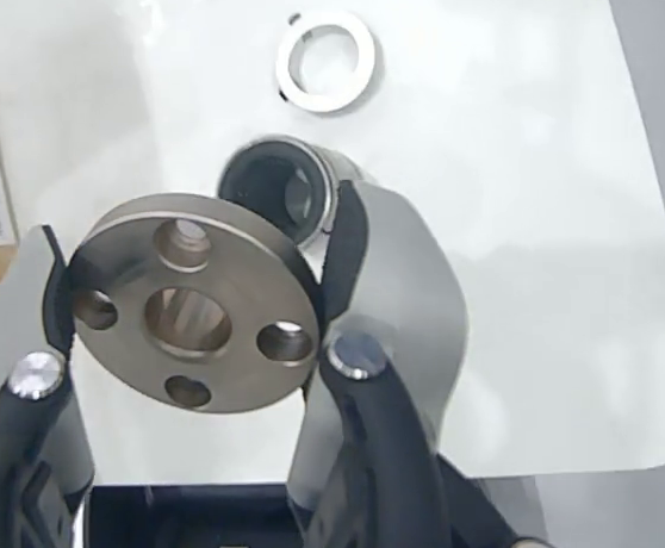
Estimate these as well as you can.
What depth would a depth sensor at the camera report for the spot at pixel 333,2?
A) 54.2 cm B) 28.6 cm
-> B
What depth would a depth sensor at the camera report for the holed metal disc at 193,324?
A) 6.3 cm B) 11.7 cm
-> B
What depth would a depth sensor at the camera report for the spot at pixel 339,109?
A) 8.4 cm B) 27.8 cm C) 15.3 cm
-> B
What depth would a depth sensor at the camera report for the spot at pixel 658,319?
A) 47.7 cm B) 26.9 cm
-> B
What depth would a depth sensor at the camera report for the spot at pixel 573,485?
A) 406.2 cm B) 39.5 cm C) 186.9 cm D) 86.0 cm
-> D
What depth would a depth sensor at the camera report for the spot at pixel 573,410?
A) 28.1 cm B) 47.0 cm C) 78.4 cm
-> A
